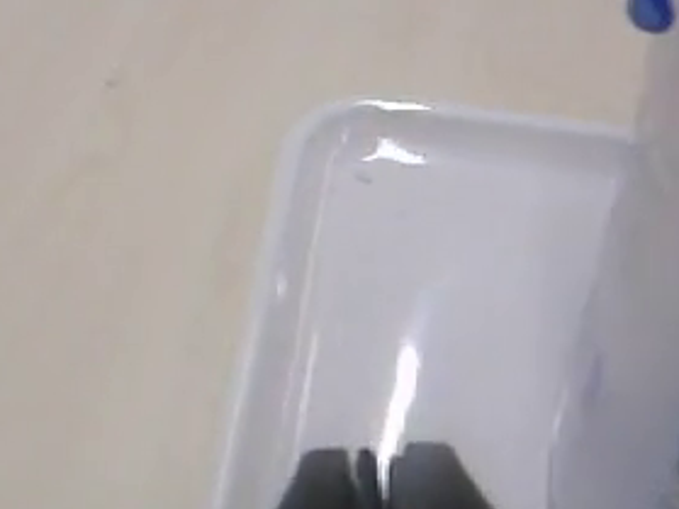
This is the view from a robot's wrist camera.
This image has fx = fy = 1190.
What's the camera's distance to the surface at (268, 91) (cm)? Roughly 40.3 cm
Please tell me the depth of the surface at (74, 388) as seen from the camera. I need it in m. Roughly 0.323 m
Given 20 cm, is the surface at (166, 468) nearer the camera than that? No
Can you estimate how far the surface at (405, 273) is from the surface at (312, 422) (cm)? Roughly 5.8 cm
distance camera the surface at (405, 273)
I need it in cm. Roughly 34.9 cm
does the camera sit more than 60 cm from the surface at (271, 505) No
